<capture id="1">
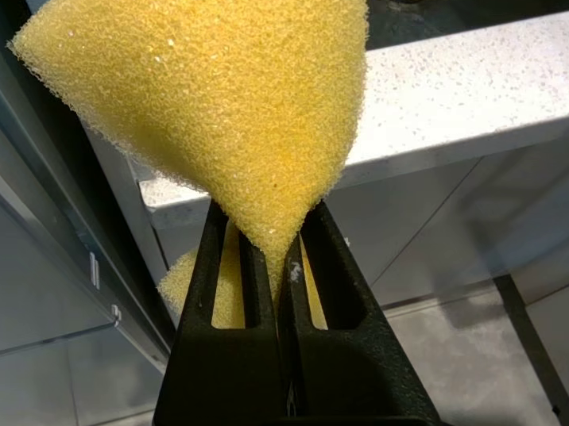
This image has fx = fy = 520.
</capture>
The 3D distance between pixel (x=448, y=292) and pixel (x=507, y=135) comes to 0.613 m.
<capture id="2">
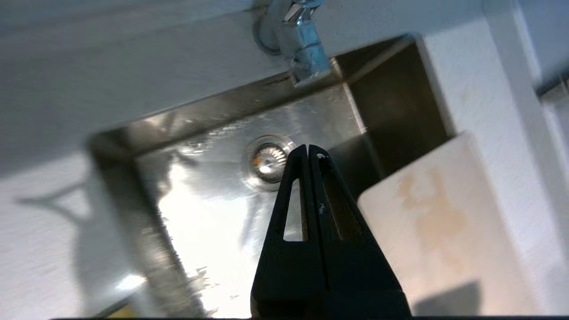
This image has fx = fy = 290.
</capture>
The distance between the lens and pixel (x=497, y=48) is 0.501 m.
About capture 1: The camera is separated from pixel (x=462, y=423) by 1.000 m.
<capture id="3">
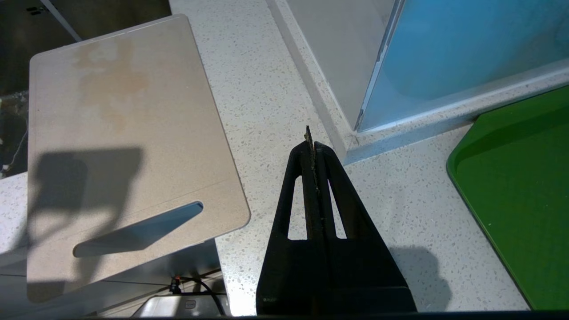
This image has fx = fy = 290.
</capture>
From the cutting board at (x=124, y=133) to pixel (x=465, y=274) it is 0.445 m.
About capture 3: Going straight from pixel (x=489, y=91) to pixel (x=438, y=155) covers 0.093 m.
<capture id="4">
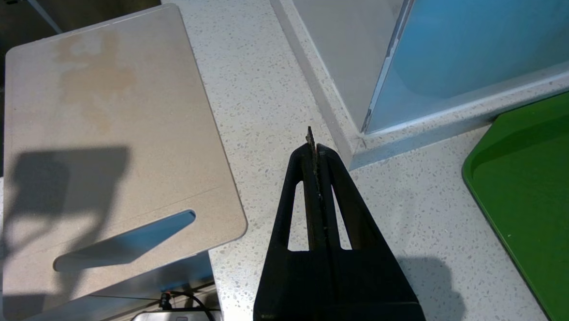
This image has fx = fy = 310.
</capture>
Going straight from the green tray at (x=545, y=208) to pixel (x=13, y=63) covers 0.691 m.
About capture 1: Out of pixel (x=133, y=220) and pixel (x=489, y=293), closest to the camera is pixel (x=133, y=220).
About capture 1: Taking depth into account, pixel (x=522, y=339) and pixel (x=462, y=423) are 0.198 m apart.
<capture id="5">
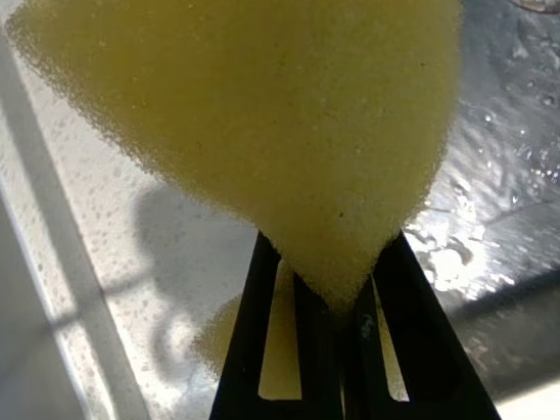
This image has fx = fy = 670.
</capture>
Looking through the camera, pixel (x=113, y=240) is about 0.406 m away.
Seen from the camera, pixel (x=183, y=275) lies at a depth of 0.401 m.
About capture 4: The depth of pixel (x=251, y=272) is 0.312 m.
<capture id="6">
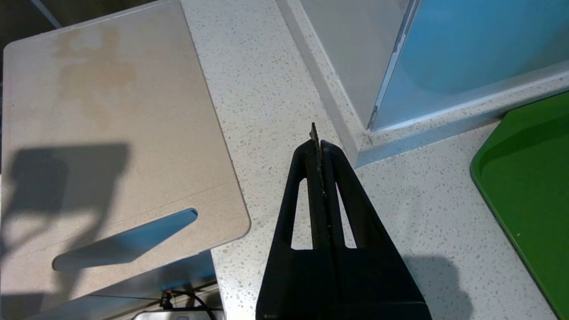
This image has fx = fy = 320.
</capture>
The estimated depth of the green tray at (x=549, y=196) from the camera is 0.329 m.
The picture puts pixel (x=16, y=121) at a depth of 0.392 m.
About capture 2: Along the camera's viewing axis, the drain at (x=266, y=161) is 0.605 m out.
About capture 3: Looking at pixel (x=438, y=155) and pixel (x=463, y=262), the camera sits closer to pixel (x=463, y=262).
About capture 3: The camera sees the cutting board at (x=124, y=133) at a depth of 0.384 m.
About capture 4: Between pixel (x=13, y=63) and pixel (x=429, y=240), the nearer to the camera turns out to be pixel (x=429, y=240).
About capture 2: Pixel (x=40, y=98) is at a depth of 0.315 m.
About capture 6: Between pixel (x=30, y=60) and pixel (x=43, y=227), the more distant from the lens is pixel (x=30, y=60).
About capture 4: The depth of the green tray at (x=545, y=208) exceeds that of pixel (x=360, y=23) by 0.079 m.
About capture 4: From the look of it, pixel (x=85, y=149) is 0.374 m from the camera.
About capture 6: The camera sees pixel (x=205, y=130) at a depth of 0.381 m.
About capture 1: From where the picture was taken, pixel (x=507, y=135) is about 0.426 m away.
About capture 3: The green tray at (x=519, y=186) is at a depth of 0.335 m.
